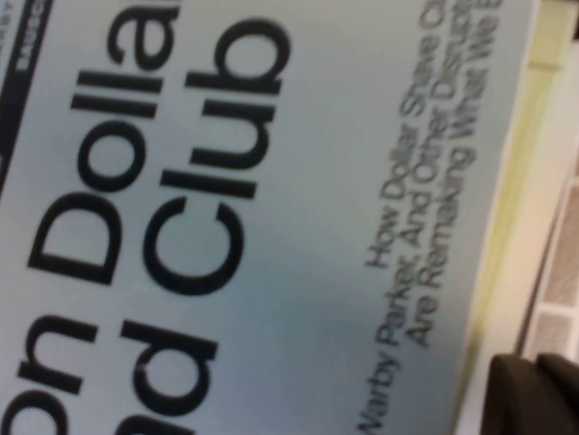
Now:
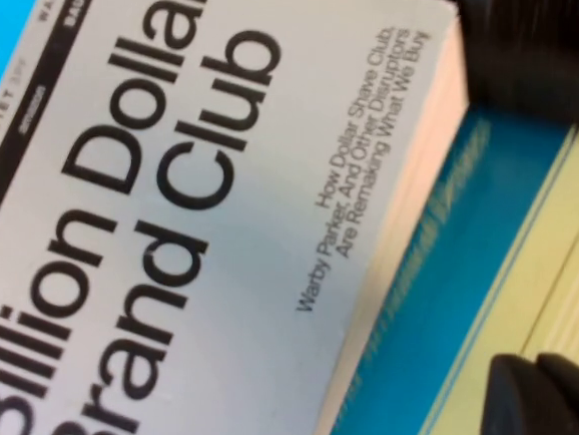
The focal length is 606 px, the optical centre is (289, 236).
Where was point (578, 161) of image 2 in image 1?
out of view
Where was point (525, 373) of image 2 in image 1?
on the gripper
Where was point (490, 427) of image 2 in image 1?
on the gripper
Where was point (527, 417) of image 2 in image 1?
on the gripper
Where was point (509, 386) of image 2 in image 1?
on the gripper
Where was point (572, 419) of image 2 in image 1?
on the gripper
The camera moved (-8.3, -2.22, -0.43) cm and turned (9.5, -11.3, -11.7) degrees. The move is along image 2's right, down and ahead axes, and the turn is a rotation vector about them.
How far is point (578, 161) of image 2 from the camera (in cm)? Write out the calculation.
In image 1: out of view, so can't triangulate
Depth by eye ≈ 18.8 cm
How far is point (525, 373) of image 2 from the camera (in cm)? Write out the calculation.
In image 1: it moves with the camera, so can't triangulate
Depth by eye ≈ 10.5 cm
